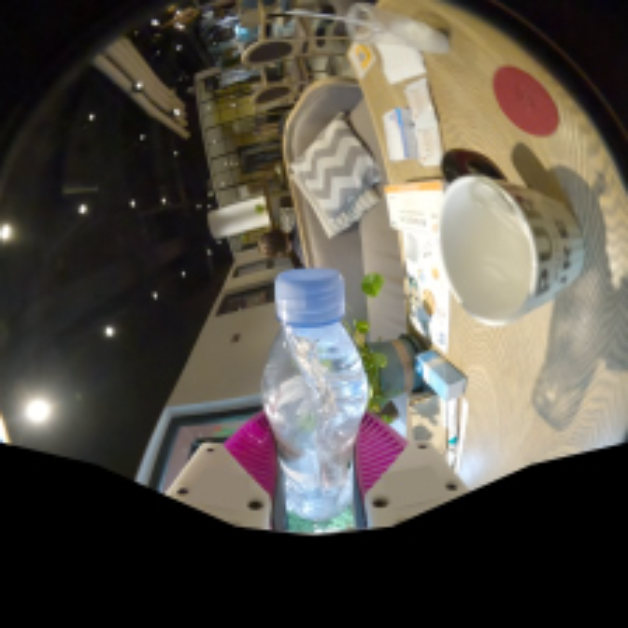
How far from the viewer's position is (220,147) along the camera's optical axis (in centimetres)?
461.9

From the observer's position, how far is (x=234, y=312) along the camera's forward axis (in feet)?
12.20

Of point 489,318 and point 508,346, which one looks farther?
point 508,346

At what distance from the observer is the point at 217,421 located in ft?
5.95

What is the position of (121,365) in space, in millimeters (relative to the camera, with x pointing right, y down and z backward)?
(-1910, 525, -1795)

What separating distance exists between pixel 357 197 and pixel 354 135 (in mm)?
302

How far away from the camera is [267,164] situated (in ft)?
16.40

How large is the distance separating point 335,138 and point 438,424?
1139mm

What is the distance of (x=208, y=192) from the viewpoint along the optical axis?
193.13 inches

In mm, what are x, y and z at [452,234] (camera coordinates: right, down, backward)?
(98, -56, -148)

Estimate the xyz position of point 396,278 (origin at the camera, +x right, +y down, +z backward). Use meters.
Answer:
(0.370, -0.154, -1.070)

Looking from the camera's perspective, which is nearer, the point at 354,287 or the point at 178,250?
the point at 354,287

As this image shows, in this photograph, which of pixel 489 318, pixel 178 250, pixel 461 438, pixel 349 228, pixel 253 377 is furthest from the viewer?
pixel 178 250

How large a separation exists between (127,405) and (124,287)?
1.45 metres

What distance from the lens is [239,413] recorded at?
1850 millimetres

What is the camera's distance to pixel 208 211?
4753mm

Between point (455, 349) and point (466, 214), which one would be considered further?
point (455, 349)

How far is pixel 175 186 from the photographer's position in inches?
147.25

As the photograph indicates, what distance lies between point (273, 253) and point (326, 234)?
460mm

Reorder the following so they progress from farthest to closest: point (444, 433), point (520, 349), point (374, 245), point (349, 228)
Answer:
1. point (349, 228)
2. point (374, 245)
3. point (444, 433)
4. point (520, 349)

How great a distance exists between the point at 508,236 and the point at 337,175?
1039mm

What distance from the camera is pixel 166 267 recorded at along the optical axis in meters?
3.27

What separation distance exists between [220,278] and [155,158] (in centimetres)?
303.1
